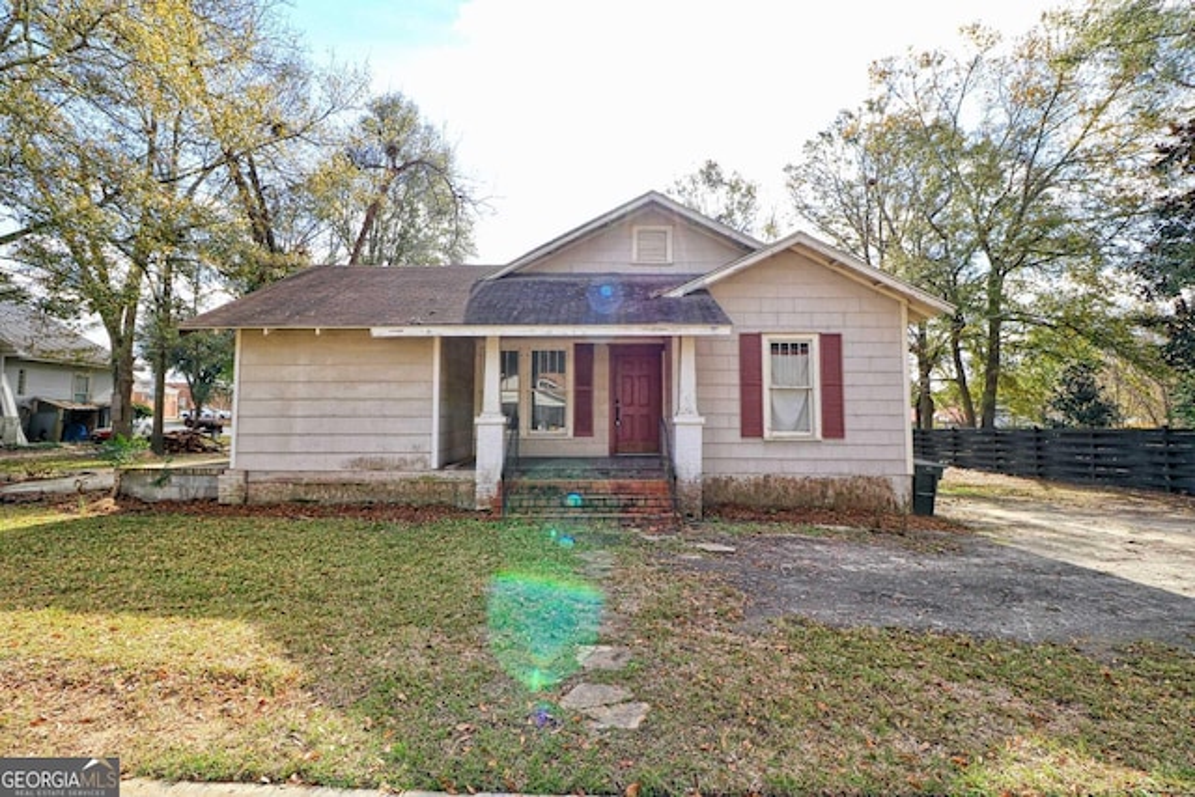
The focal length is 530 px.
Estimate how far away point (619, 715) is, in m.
2.96
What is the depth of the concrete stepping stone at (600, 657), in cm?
365.4
